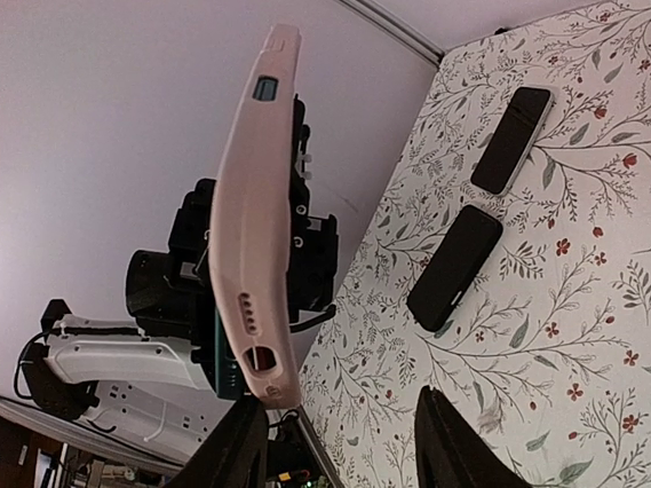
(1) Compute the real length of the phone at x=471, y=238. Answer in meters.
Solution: close to 0.151m
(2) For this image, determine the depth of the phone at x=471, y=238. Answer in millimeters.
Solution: Roughly 427mm from the viewpoint.
